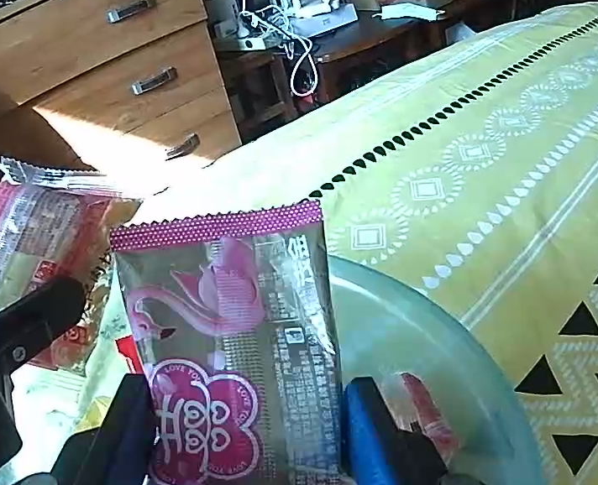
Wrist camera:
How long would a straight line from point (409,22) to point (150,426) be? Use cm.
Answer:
147.7 centimeters
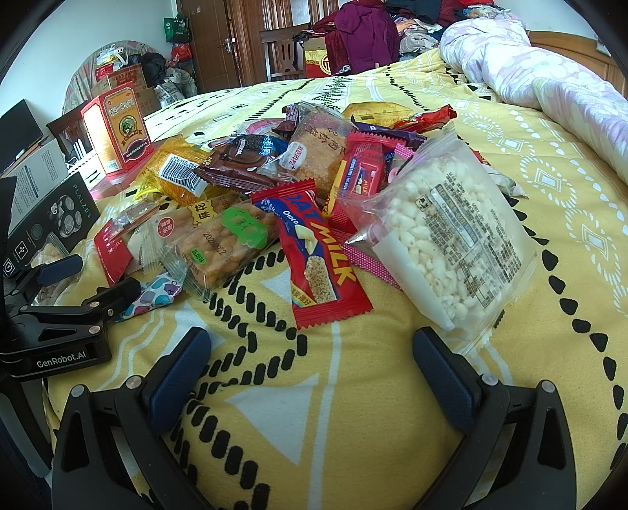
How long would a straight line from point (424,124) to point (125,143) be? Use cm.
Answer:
40.6 centimeters
